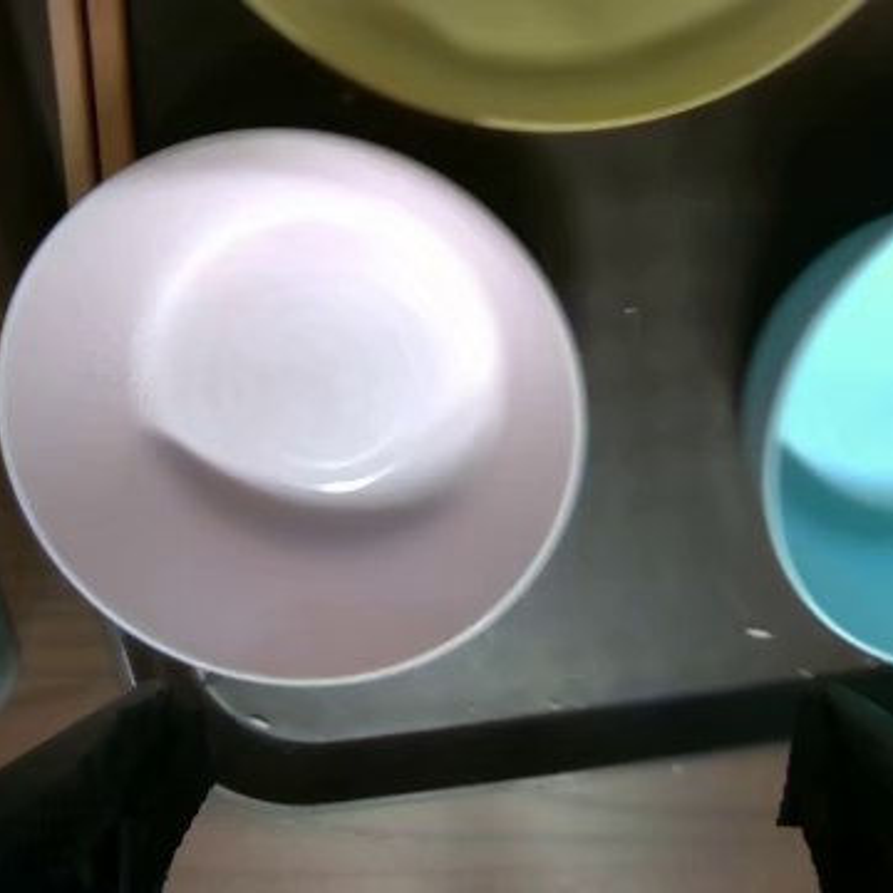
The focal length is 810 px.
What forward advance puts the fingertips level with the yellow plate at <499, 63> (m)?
0.134
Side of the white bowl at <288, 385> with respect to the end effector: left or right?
left
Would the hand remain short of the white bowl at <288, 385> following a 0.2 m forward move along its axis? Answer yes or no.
no
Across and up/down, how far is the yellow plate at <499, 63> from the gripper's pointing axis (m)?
right: 0.005 / up: 0.070
